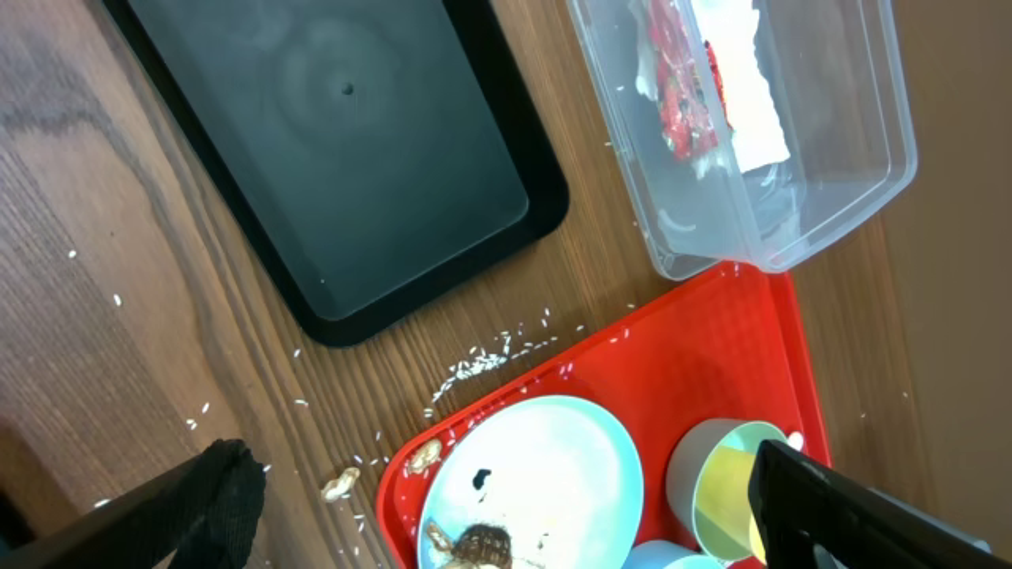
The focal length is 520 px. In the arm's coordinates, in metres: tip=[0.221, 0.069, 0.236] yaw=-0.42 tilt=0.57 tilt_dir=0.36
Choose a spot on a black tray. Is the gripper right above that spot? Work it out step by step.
Black tray: at (356, 274)
Where the gripper would land: (338, 312)
Offset right in the image: about 0.011 m
Offset up in the image: about 0.024 m
Image right, in the arm's axes = (cos(yaw), sin(yaw)) = (cos(-0.42), sin(-0.42)) = (0.913, -0.408)
Image up, in the arm's axes = (-sin(yaw), cos(yaw)) = (0.408, 0.913)
Move = offset right * image right + offset up * image up = 0.011 * (0.913, -0.408) + 0.024 * (0.408, 0.913) = (0.020, 0.017) m
New position = tip + move = (0.221, 0.069) + (0.020, 0.017) = (0.241, 0.086) m
Length of the move = sqrt(0.020^2 + 0.017^2) = 0.026 m
Lined up (within 0.02 m)? 0.026 >= 0.02, so no
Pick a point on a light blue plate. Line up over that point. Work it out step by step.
Light blue plate: at (560, 495)
Where the gripper would land: (338, 312)
Offset right in the image: about 0.160 m
Offset up in the image: about -0.148 m
Image right, in the arm's axes = (cos(yaw), sin(yaw)) = (cos(-0.42), sin(-0.42)) = (0.913, -0.408)
Image up, in the arm's axes = (-sin(yaw), cos(yaw)) = (0.408, 0.913)
Move = offset right * image right + offset up * image up = 0.160 * (0.913, -0.408) + (-0.148) * (0.408, 0.913) = (0.086, -0.200) m
New position = tip + move = (0.221, 0.069) + (0.086, -0.200) = (0.307, -0.131) m
Length of the move = sqrt(0.086^2 + (-0.200)^2) = 0.218 m
Lined up before the move (within 0.02 m)? 0.218 >= 0.02, so no
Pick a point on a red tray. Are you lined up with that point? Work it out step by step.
Red tray: at (701, 357)
Where the gripper would land: (338, 312)
Offset right in the image: about 0.305 m
Offset up in the image: about -0.053 m
Image right, in the arm's axes = (cos(yaw), sin(yaw)) = (cos(-0.42), sin(-0.42)) = (0.913, -0.408)
Image up, in the arm's axes = (-sin(yaw), cos(yaw)) = (0.408, 0.913)
Move = offset right * image right + offset up * image up = 0.305 * (0.913, -0.408) + (-0.053) * (0.408, 0.913) = (0.257, -0.173) m
New position = tip + move = (0.221, 0.069) + (0.257, -0.173) = (0.478, -0.104) m
Length of the move = sqrt(0.257^2 + (-0.173)^2) = 0.310 m
Lined up (within 0.02 m)? 0.310 >= 0.02, so no
